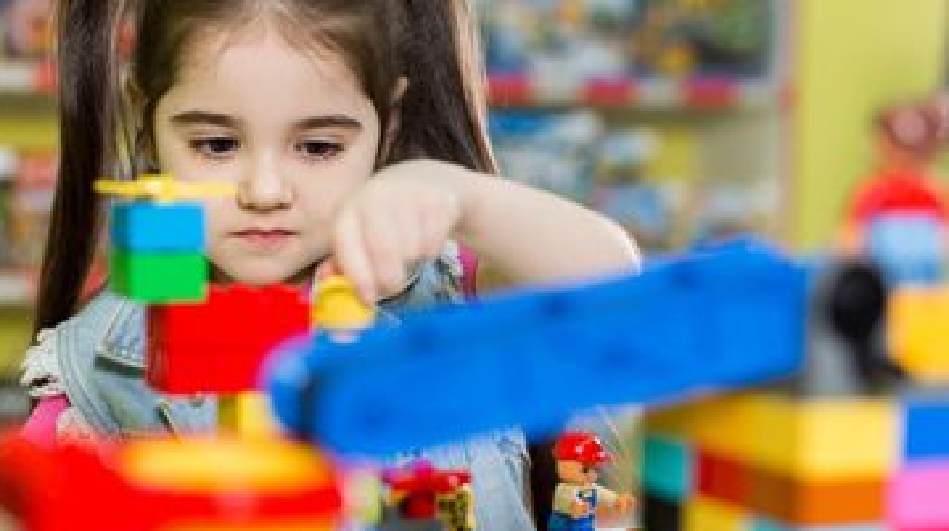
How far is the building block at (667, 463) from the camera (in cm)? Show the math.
Opposite edges: (667, 435), (667, 499)
Real size ≈ 2.2 cm
Size in pixels = 499 - 435 = 64 px
Focal length ≈ 2910 px
Distance from the camera = focal length × real size / size in pixels = 2910 × 2.2 / 64 = 100.0 cm
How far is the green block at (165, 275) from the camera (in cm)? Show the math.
Opposite edges: (109, 278), (209, 277)
Real size ≈ 3.4 cm
Size in pixels = √((209 - 109)² + (278 - 277)²) = 100 px
Distance from the camera = focal length × real size / size in pixels = 2910 × 3.4 / 100 = 98.9 cm
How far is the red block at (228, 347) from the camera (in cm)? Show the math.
Opposite edges: (146, 329), (310, 329)
Real size ≈ 5.8 cm
Size in pixels = 310 - 146 = 164 px
Distance from the camera = focal length × real size / size in pixels = 2910 × 5.8 / 164 = 102.9 cm
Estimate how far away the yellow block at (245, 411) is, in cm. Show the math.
Opposite edges: (217, 426), (280, 426)
Real size ≈ 2.2 cm
Size in pixels = 280 - 217 = 63 px
Distance from the camera = focal length × real size / size in pixels = 2910 × 2.2 / 63 = 101.6 cm
